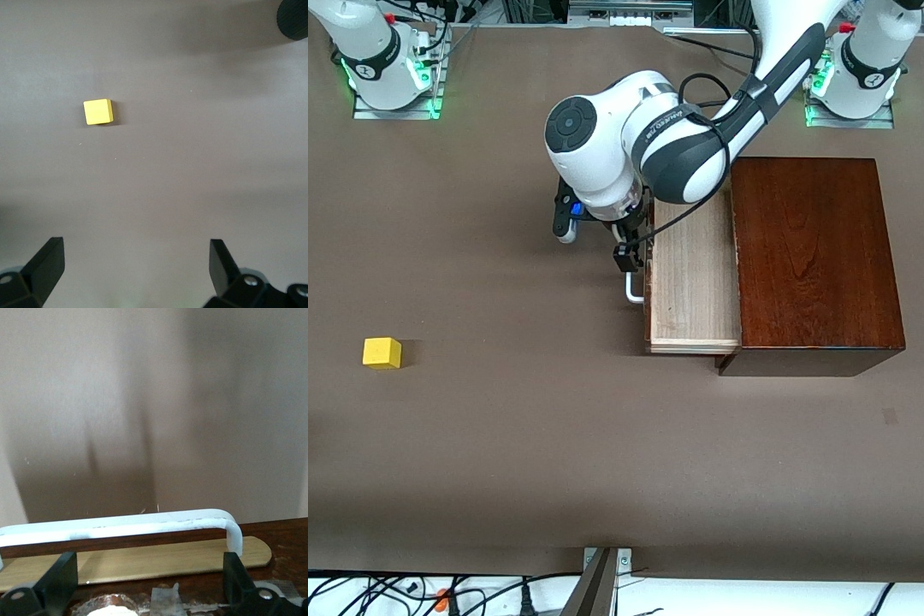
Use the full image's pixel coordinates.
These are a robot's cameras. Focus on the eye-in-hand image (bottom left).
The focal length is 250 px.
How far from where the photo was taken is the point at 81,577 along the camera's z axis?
6.68 inches

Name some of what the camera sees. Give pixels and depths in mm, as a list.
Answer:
- white handle [107, 529]: 159 mm

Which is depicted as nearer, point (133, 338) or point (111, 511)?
point (133, 338)

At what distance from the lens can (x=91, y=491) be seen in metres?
0.313

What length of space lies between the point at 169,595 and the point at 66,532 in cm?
7.6

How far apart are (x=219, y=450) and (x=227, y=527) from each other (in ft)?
0.498

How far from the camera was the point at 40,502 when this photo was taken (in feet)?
1.040

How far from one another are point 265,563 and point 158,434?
174 millimetres

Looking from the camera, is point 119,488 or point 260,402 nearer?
point 260,402

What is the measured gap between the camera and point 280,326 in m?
0.253

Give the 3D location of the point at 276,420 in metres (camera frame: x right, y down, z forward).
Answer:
(0.144, -0.049, 0.286)

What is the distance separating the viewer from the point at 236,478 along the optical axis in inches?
12.21

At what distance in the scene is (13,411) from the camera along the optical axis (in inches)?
10.98

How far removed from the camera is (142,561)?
7.06 inches

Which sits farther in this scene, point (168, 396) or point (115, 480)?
point (115, 480)

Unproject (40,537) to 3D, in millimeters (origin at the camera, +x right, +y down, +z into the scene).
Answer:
(-72, 48, 161)

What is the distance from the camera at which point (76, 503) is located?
318 mm

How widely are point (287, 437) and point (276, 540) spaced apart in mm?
144
